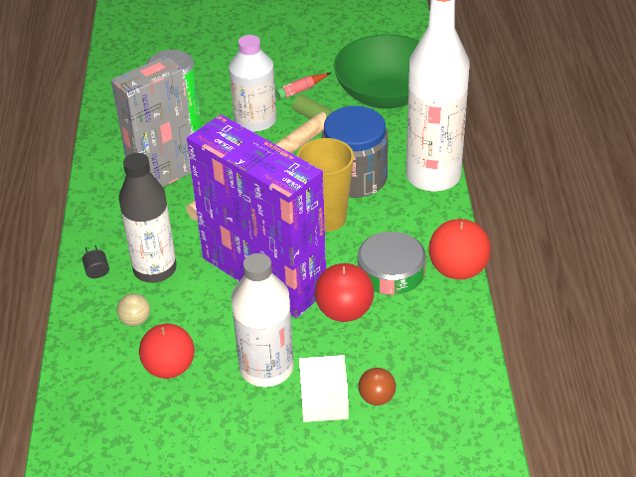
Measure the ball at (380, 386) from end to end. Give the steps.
True span ≈ 4.1 cm
Opposite edges: (359, 386), (396, 386)
Span in the image = 396 − 359 = 37 px
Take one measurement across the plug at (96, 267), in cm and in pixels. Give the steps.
True span ≈ 3.4 cm
Opposite edges: (91, 251), (99, 277)
Span in the image = √((99 − 91)² + (277 − 251)²) = 27 px
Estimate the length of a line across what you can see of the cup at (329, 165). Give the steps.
True span ≈ 10.1 cm
Opposite edges: (319, 138), (346, 211)
Span in the image = √((346 − 319)² + (211 − 138)²) = 78 px
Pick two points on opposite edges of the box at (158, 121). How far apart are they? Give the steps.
True span ≈ 9.2 cm
Opposite edges: (121, 129), (189, 116)
Span in the image = √((189 − 121)² + (129 − 116)²) = 69 px
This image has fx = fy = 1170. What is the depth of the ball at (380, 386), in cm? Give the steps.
Distance from the camera = focal length × true span ÷ span in the image = 1170 × 4.1 ÷ 37 = 129.6 cm
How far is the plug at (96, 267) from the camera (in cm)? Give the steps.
Distance from the camera = focal length × true span ÷ span in the image = 1170 × 3.4 ÷ 27 = 147.3 cm
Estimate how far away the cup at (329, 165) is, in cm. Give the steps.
Distance from the camera = focal length × true span ÷ span in the image = 1170 × 10.1 ÷ 78 = 151.5 cm
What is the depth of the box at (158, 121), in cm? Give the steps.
Distance from the camera = focal length × true span ÷ span in the image = 1170 × 9.2 ÷ 69 = 156.0 cm
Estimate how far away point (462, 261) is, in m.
1.416
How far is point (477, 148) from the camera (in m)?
2.907
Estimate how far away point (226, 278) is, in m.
1.475
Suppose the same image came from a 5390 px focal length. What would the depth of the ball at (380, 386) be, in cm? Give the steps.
Distance from the camera = focal length × true span ÷ span in the image = 5390 × 4.1 ÷ 37 = 597.3 cm
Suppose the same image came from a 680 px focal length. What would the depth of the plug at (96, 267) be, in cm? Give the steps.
Distance from the camera = focal length × true span ÷ span in the image = 680 × 3.4 ÷ 27 = 85.6 cm
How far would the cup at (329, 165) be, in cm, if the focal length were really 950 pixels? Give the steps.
Distance from the camera = focal length × true span ÷ span in the image = 950 × 10.1 ÷ 78 = 123.0 cm
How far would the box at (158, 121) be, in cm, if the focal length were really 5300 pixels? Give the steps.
Distance from the camera = focal length × true span ÷ span in the image = 5300 × 9.2 ÷ 69 = 706.7 cm
